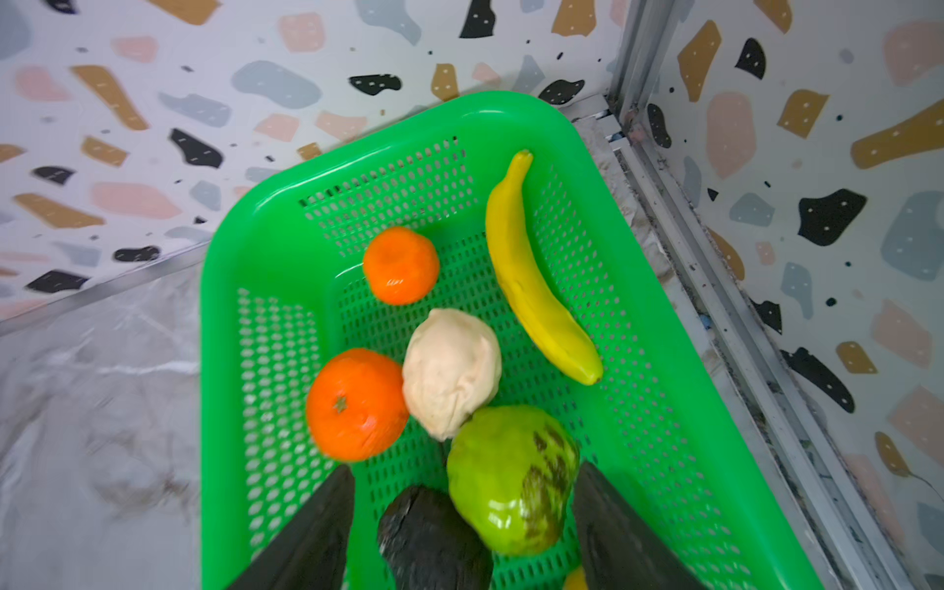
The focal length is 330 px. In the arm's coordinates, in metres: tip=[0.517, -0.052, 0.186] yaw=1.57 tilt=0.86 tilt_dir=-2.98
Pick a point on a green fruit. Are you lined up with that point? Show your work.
Green fruit: pixel (513, 463)
Spot straight below the gripper: (495, 460)
Offset right in the picture: about 0.009 m
Offset up in the picture: about -0.001 m
Picture right, in the arm's axes = (cos(yaw), sin(yaw)) = (cos(1.57), sin(1.57)) = (0.001, 1.000)
Picture up, in the arm's axes = (-sin(yaw), cos(yaw)) = (-1.000, 0.001)
Move = offset right * picture right + offset up * picture up = 0.009 * (0.001, 1.000) + (-0.001) * (-1.000, 0.001) = (0.001, 0.009) m
Goal = tip + move = (0.517, -0.052) + (0.001, 0.009) = (0.518, -0.043) m
Length of the move = sqrt(0.001^2 + 0.009^2) = 0.009 m
Lined up (within 0.02 m)? 0.009 < 0.02, so yes
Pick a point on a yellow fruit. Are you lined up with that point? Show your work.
Yellow fruit: pixel (552, 328)
Spot straight below the gripper: (495, 460)
Offset right in the picture: about 0.038 m
Offset up in the picture: about 0.078 m
Picture right, in the arm's axes = (cos(yaw), sin(yaw)) = (cos(1.57), sin(1.57)) = (0.001, 1.000)
Picture up, in the arm's axes = (-sin(yaw), cos(yaw)) = (-1.000, 0.001)
Move = offset right * picture right + offset up * picture up = 0.038 * (0.001, 1.000) + 0.078 * (-1.000, 0.001) = (-0.078, 0.038) m
Goal = tip + move = (0.517, -0.052) + (-0.078, 0.038) = (0.439, -0.014) m
Length of the move = sqrt((-0.078)^2 + 0.038^2) = 0.087 m
Lined up (within 0.02 m)? 0.087 >= 0.02, so no
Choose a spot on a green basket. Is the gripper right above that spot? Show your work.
Green basket: pixel (290, 306)
Spot straight below the gripper: (495, 460)
Offset right in the picture: about -0.168 m
Offset up in the picture: about 0.101 m
Picture right, in the arm's axes = (cos(yaw), sin(yaw)) = (cos(1.57), sin(1.57)) = (0.001, 1.000)
Picture up, in the arm's axes = (-sin(yaw), cos(yaw)) = (-1.000, 0.001)
Move = offset right * picture right + offset up * picture up = -0.168 * (0.001, 1.000) + 0.101 * (-1.000, 0.001) = (-0.101, -0.168) m
Goal = tip + move = (0.517, -0.052) + (-0.101, -0.168) = (0.416, -0.220) m
Length of the move = sqrt((-0.101)^2 + (-0.168)^2) = 0.196 m
Lined up (within 0.02 m)? 0.196 >= 0.02, so no
